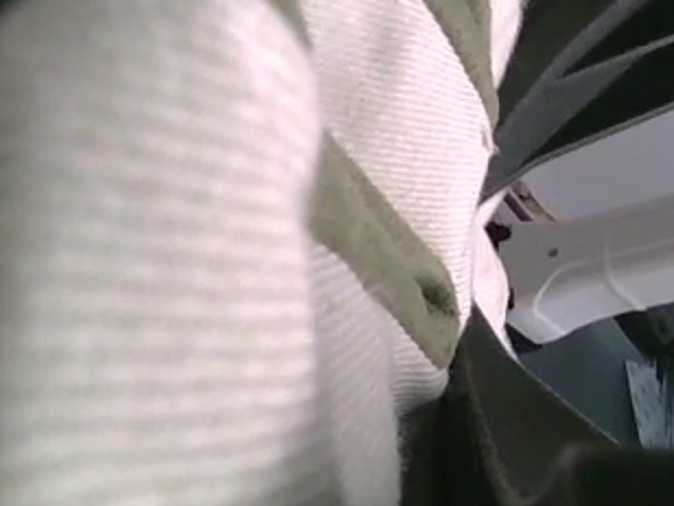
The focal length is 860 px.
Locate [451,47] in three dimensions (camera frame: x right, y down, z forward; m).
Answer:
(0.016, -0.028, 0.116)

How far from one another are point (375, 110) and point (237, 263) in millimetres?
59

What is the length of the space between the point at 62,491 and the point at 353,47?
0.245 feet

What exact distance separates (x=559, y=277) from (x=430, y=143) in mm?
402

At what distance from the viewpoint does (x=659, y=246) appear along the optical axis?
0.46 metres

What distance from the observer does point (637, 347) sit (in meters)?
1.02

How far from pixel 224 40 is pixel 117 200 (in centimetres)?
1.1

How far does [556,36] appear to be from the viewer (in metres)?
0.16

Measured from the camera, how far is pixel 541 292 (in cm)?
50.2

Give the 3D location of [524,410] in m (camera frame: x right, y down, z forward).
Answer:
(0.020, 0.016, 0.089)

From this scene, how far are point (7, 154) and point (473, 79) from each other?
8.8 centimetres

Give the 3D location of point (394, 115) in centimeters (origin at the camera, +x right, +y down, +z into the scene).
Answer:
(0.8, -1.8, 10.9)

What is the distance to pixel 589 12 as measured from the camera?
15.4 centimetres

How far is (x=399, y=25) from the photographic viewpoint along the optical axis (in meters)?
0.11

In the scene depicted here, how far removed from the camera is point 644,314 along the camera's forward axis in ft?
3.49

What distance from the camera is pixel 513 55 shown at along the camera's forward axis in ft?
0.52

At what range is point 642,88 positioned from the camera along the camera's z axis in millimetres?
188

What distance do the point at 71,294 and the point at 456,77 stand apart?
0.271 feet
